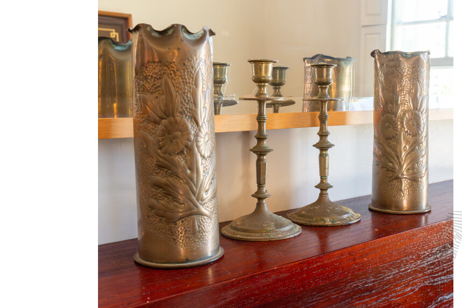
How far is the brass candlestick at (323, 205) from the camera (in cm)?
88.1
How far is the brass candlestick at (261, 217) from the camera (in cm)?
78.4
